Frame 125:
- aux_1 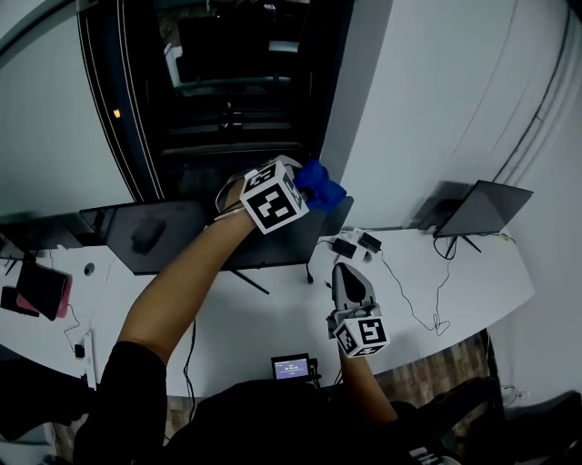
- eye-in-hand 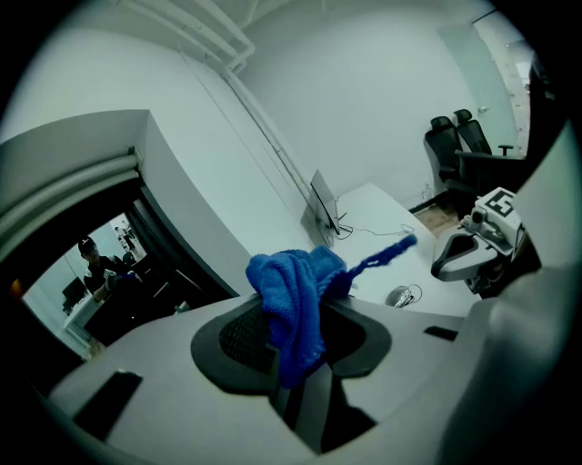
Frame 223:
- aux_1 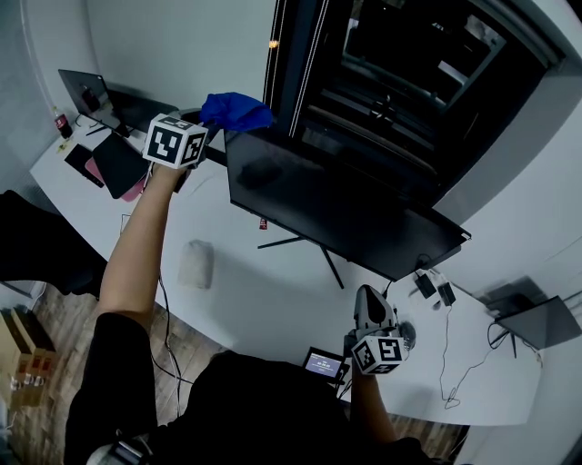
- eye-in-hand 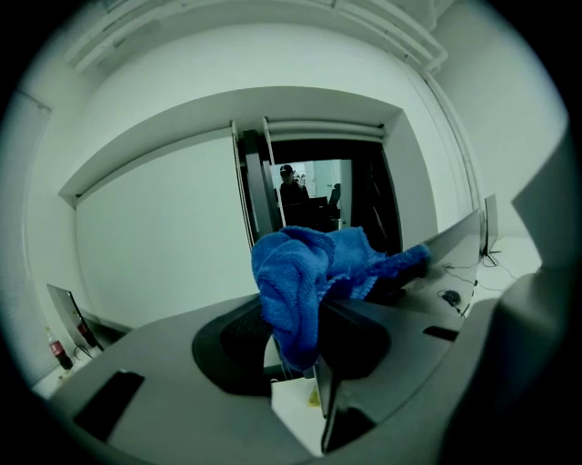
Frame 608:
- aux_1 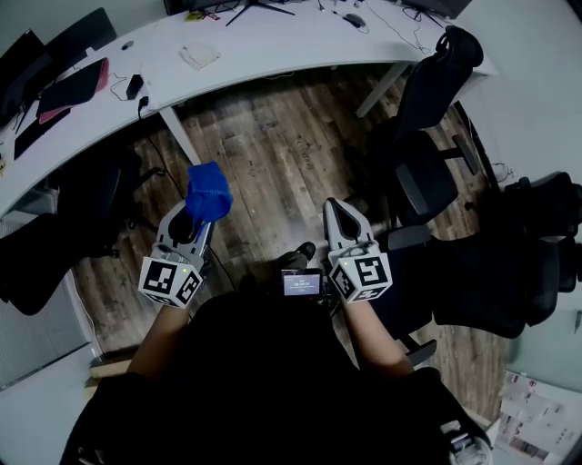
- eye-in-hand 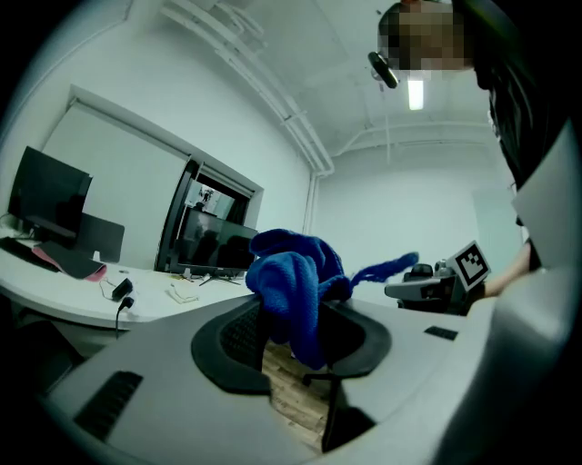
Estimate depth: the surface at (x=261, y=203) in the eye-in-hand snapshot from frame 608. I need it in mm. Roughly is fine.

1565 mm

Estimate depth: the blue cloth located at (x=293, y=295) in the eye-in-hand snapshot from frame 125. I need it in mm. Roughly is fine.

80 mm

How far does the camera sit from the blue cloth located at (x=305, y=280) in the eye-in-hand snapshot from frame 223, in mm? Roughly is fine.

75 mm

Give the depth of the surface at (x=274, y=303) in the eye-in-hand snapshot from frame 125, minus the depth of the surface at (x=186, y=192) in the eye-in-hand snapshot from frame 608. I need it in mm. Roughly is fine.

-1002 mm

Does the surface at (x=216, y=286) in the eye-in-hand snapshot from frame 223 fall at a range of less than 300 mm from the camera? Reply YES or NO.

NO

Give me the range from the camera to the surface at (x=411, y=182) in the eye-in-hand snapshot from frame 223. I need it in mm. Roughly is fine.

577 mm

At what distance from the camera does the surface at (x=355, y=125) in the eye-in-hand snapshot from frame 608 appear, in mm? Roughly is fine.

2091 mm

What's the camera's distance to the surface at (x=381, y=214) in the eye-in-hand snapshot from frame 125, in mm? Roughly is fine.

890 mm

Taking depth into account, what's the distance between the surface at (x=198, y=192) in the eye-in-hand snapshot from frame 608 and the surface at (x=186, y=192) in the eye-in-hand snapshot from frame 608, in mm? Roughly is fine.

152 mm

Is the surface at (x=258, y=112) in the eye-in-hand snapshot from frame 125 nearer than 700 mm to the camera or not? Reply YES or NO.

NO

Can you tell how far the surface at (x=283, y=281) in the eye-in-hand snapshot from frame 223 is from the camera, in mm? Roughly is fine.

76 mm

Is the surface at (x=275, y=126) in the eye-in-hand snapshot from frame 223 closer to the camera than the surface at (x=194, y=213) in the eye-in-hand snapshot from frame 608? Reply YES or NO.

YES

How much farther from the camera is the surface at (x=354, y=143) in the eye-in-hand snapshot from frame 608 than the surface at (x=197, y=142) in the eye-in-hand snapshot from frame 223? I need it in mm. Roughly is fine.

1867 mm

